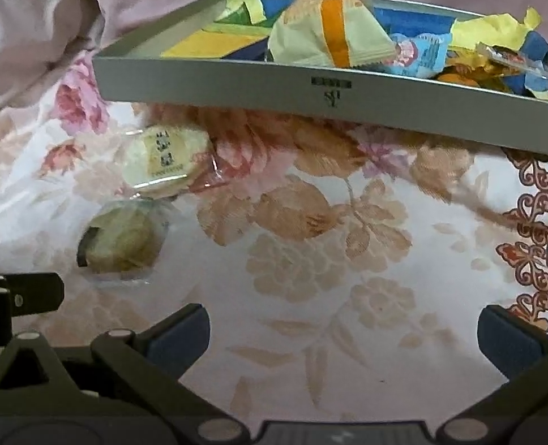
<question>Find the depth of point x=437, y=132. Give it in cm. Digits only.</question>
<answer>24.0</answer>
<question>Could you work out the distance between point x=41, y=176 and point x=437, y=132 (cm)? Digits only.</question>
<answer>32.9</answer>
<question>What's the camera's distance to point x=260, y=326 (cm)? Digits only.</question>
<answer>22.4</answer>
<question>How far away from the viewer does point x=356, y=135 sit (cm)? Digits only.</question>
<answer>28.1</answer>
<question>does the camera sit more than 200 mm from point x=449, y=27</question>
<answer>yes</answer>
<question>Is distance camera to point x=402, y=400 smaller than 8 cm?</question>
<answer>no</answer>
